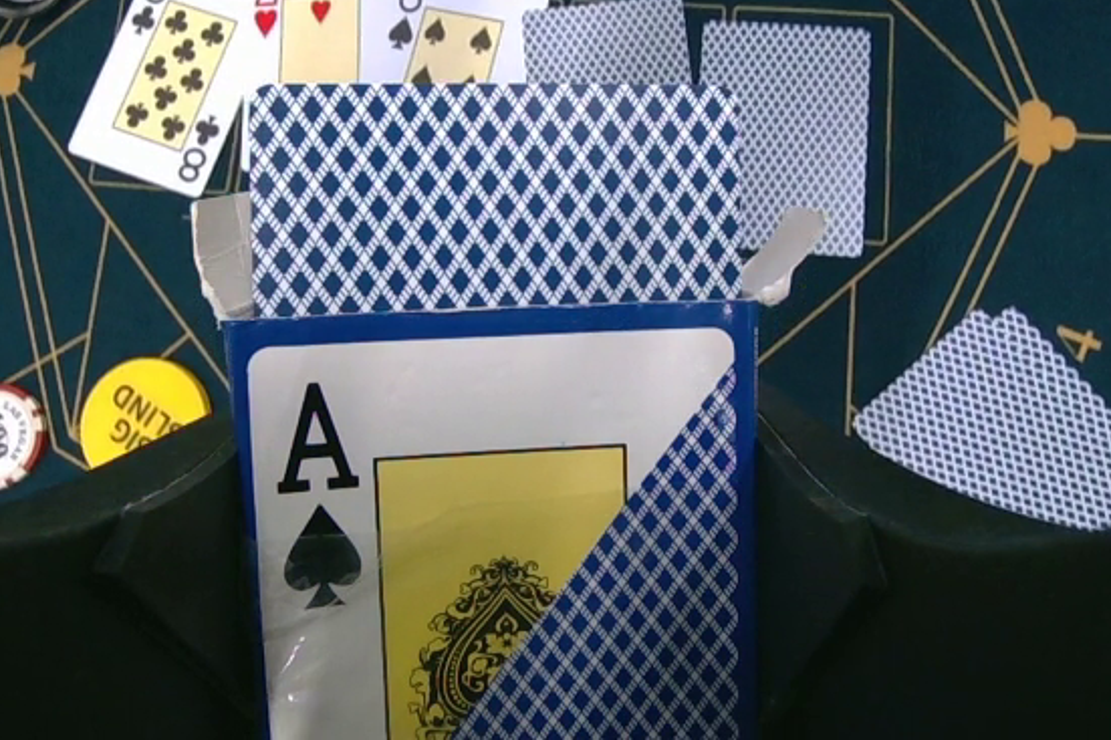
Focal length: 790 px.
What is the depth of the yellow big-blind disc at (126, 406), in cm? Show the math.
Actual size ~ 5.0 cm
Edge pixels: (79, 429), (194, 375)
Size in the image = sqrt((194 - 79)**2 + (429 - 375)**2) = 127 px
Distance from the camera = focal length * actual size / size in the image = 790 * 5.0 / 127 = 31.1 cm
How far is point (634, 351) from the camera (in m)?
0.10
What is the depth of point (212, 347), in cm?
30.3
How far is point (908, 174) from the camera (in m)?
0.29
